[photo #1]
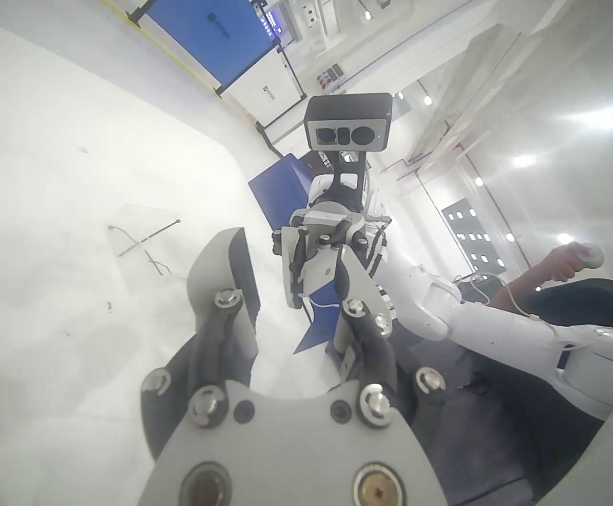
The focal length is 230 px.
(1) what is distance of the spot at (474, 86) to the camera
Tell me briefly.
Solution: Looks like 14.8 feet.
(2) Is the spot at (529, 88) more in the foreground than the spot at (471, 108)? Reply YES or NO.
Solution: YES.
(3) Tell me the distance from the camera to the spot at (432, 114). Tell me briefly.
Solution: Roughly 17.9 feet from the viewpoint.
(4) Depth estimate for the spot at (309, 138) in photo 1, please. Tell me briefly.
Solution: It's about 0.6 feet away.
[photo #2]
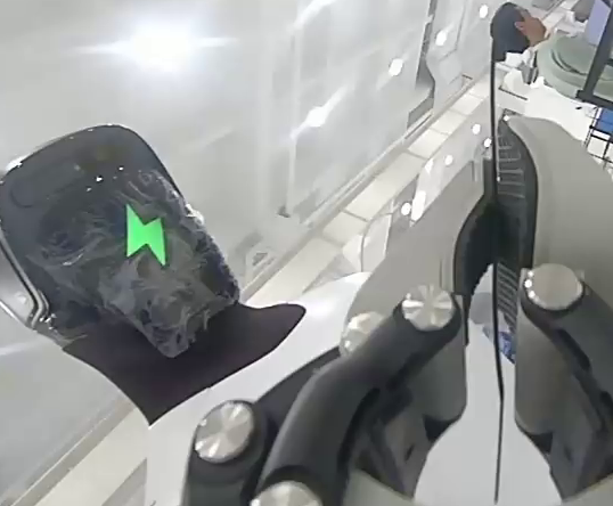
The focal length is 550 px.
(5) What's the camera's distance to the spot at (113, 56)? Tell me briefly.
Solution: Looks like 13.5 feet.
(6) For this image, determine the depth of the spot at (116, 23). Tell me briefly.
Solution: I'd say 13.1 feet.
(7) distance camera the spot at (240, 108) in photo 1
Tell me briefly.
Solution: It's 13.0 feet away.
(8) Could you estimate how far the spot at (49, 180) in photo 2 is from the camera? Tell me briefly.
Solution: The spot at (49, 180) in photo 2 sits about 1.8 feet away.
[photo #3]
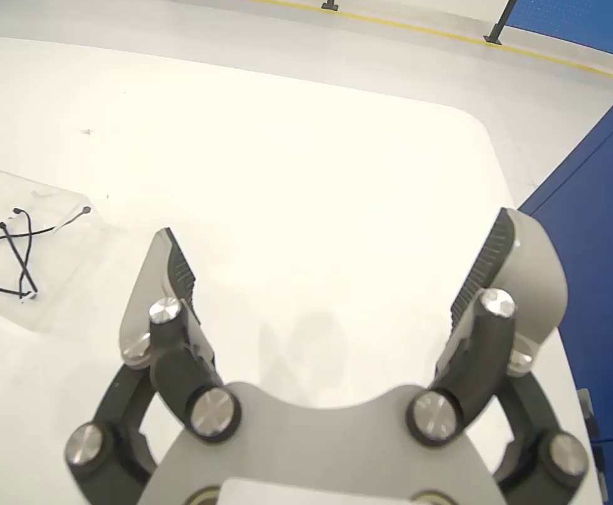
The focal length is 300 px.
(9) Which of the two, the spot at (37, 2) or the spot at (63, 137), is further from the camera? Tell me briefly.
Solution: That would be the spot at (37, 2).
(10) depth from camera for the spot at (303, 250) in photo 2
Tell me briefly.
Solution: It's roughly 19.8 feet from the lens.
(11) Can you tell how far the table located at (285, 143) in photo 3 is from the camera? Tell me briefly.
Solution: Estimated at 1.1 feet.
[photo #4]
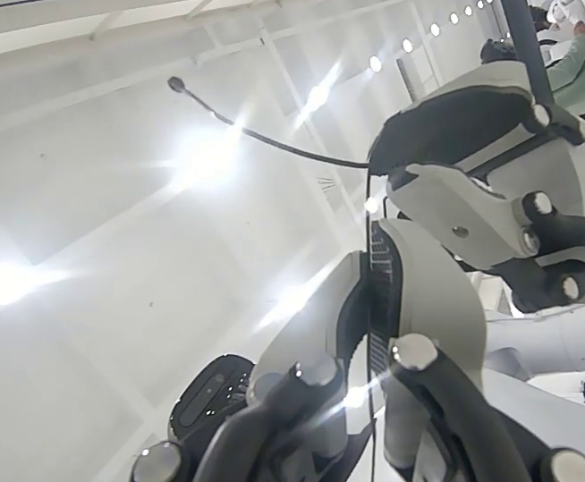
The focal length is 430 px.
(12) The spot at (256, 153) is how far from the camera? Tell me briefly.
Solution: The camera is 16.1 feet from the spot at (256, 153).
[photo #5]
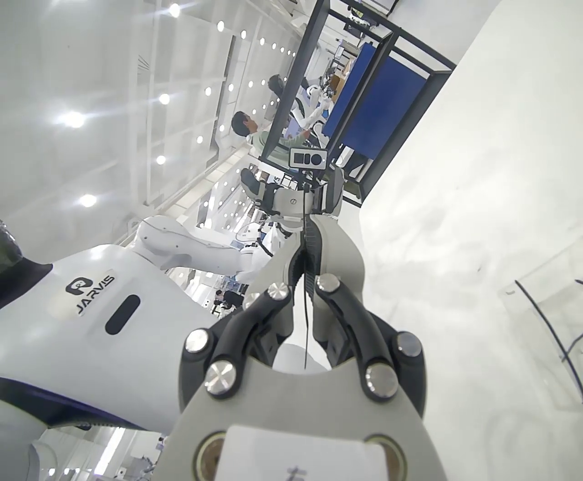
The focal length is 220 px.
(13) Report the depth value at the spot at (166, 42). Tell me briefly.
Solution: The depth is 11.7 feet.
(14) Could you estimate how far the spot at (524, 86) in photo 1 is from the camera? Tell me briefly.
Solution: About 12.3 feet from the camera.
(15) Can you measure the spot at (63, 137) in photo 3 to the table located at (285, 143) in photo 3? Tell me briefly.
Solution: It comes to 0.8 feet.
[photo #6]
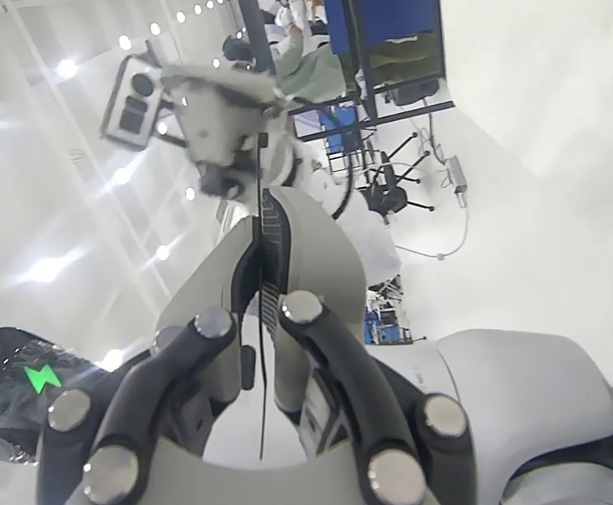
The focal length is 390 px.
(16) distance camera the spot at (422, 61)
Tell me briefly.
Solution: Close to 5.7 feet.
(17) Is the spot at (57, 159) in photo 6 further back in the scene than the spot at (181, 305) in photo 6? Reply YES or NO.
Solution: YES.
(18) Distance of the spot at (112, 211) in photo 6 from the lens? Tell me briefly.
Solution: The depth is 15.4 feet.
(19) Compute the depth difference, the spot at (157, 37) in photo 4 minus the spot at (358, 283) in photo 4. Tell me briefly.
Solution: The gap is 14.6 feet.
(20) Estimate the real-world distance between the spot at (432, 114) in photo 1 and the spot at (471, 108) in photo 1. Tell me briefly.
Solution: That's roughly 3.4 feet.
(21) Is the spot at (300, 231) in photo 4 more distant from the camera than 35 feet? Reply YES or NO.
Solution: NO.
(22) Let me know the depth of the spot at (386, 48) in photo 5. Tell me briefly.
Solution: It's about 3.1 feet away.
